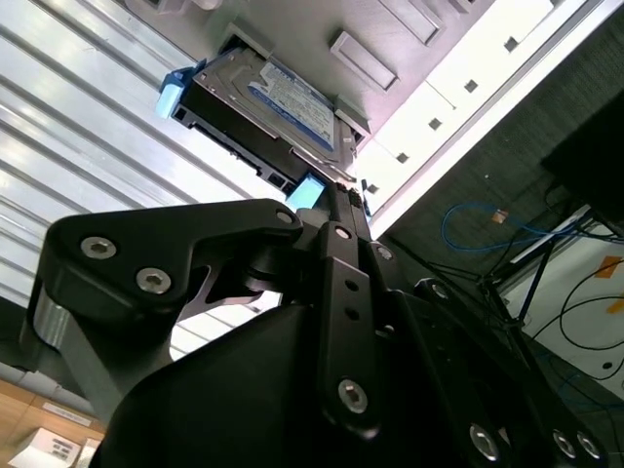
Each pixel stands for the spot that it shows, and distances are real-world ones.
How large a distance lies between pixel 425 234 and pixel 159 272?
52.89 inches

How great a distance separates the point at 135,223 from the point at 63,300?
0.069ft

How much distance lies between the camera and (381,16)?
0.924ft

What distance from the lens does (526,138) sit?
1.15 meters

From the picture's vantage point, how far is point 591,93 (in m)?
1.07

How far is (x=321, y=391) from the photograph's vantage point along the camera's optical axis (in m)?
0.07

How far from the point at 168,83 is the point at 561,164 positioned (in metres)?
1.32

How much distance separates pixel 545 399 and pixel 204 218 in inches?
3.57

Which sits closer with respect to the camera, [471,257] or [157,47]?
[157,47]

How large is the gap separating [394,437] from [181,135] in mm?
329

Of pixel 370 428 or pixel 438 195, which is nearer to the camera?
pixel 370 428

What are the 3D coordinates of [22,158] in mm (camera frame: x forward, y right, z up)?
(360, -272, 69)

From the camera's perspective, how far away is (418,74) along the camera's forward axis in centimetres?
30.2

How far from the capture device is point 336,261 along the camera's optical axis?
0.333 ft

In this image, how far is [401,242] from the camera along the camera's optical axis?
1.37 meters

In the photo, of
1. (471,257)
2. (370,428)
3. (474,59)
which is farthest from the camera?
(471,257)

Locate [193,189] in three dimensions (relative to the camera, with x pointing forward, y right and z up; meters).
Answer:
(0.372, -0.114, 0.041)

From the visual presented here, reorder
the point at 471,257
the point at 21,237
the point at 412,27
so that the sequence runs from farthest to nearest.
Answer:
the point at 471,257 → the point at 21,237 → the point at 412,27

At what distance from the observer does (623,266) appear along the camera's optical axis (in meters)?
1.25

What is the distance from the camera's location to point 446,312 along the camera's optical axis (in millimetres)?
105

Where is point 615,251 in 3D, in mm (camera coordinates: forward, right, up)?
(1222, 976, -62)

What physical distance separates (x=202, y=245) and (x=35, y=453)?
0.81 m

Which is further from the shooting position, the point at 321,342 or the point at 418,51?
the point at 418,51
